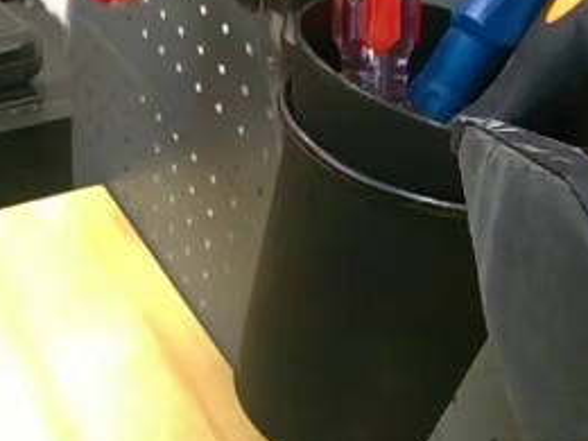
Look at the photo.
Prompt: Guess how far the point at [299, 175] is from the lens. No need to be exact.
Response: 23 cm

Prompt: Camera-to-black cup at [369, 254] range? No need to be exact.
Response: 23 cm

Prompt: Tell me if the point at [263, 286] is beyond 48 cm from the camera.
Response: no

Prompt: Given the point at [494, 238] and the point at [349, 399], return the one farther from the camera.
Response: the point at [349, 399]

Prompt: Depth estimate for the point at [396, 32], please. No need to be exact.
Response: 25 cm

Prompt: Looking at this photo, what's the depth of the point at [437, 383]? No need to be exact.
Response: 27 cm

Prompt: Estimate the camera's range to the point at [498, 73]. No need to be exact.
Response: 26 cm

